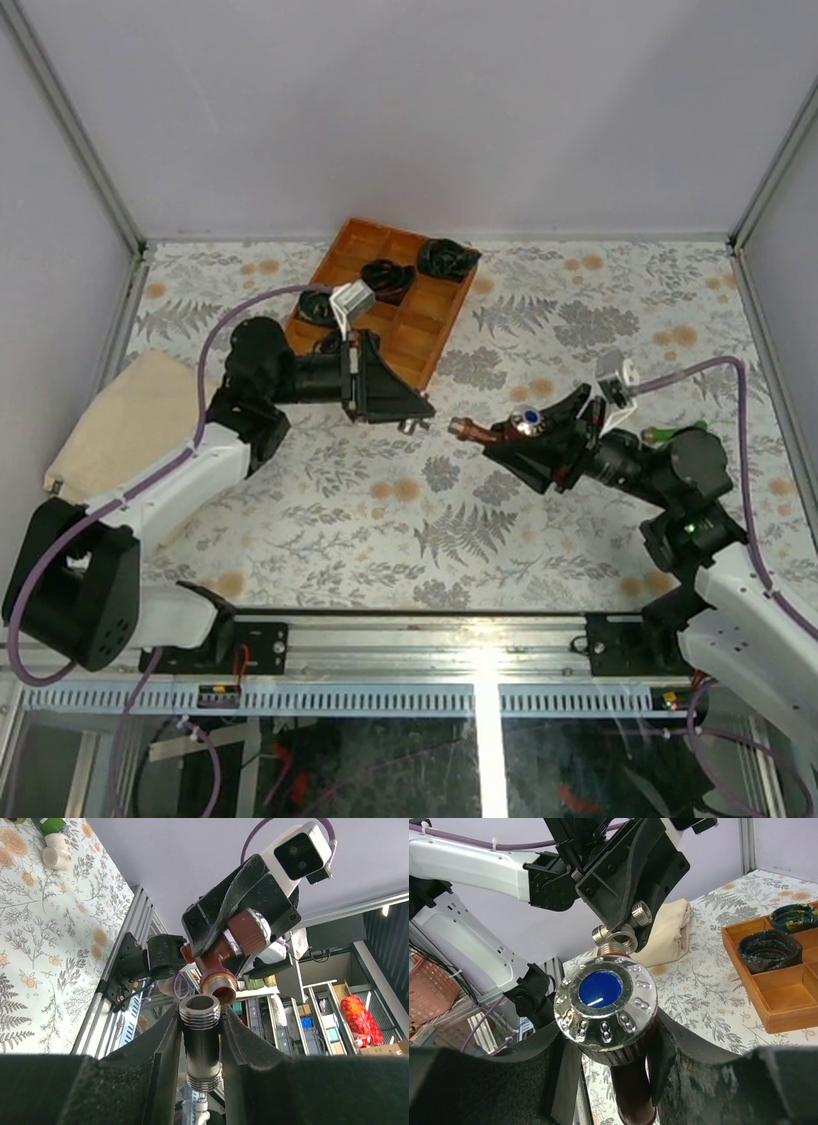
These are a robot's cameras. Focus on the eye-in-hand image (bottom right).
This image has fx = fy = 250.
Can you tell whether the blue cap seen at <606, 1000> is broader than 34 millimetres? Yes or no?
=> No.
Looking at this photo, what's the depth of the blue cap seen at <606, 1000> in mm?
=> The blue cap seen at <606, 1000> sits about 83 millimetres away.
